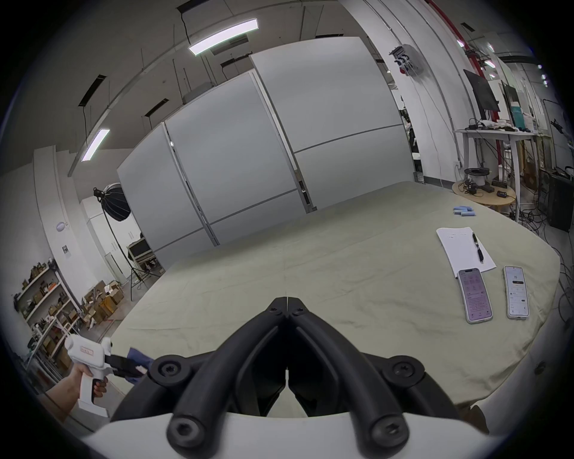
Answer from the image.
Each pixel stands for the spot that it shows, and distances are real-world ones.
From pixel (171,309) to pixel (194,197) it is 1.18m.
Between pixel (271,128) and pixel (163,212), the one lying at greater depth is pixel (163,212).
Pixel (194,197) sits deeper in the scene than pixel (171,309), by 0.89m.
Pixel (253,286) has a depth from the camera of 0.61m.
Comparing pixel (142,180) and pixel (288,254), the smaller distance from the camera belongs to pixel (288,254).
